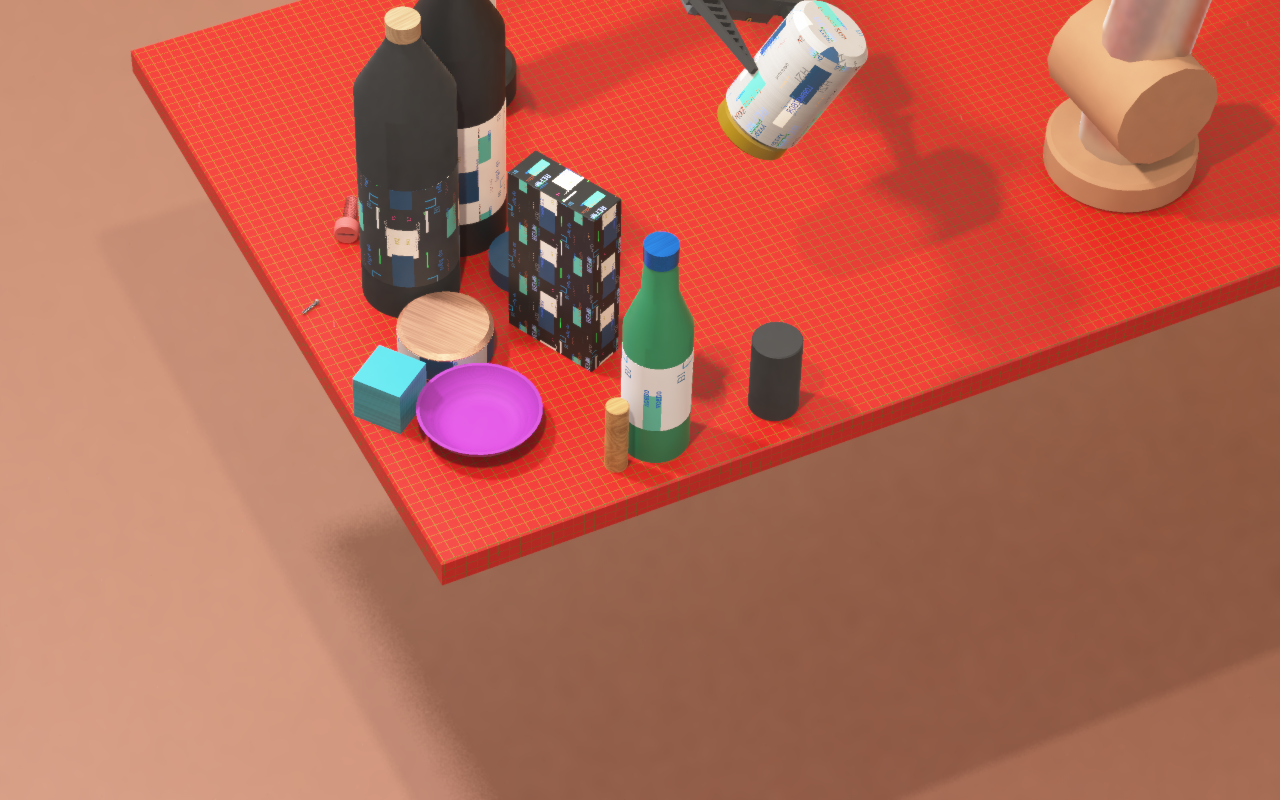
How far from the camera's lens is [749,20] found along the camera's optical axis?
3059 millimetres

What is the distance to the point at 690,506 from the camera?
418.5cm

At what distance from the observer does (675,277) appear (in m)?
3.00

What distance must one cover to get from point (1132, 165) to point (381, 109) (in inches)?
28.45

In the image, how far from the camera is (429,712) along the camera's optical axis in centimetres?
397.0

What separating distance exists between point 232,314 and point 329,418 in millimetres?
210

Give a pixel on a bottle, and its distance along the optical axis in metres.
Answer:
(406, 169), 3.113 metres

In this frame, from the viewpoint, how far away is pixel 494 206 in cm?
327.6

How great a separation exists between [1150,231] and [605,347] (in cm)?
52.6

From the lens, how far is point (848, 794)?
3905 mm

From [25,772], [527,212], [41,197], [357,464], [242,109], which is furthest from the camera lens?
[41,197]

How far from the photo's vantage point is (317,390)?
14.100ft

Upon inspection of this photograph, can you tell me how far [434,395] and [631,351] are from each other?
0.678 feet

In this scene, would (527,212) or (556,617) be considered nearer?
(527,212)

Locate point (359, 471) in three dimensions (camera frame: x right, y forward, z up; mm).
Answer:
(-322, 4211, -82)

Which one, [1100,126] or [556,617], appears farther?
[556,617]

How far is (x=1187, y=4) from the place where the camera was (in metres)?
3.23

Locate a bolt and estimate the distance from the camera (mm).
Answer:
(348, 222), 3294 mm

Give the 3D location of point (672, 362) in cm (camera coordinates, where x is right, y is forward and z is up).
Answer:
(2.7, 304.5, 3.1)
